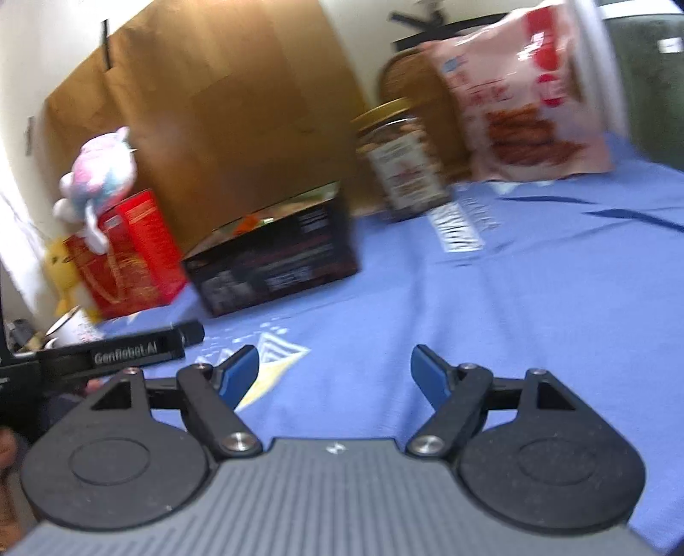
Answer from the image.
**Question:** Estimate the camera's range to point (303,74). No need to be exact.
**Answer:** about 43 centimeters

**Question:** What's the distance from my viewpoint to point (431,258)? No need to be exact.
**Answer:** about 28 centimeters

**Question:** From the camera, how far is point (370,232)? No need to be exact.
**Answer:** about 44 centimeters

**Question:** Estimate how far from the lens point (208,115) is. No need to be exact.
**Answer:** about 47 centimeters

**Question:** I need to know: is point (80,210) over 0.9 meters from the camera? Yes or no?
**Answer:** no

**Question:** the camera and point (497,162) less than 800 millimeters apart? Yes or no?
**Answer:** yes

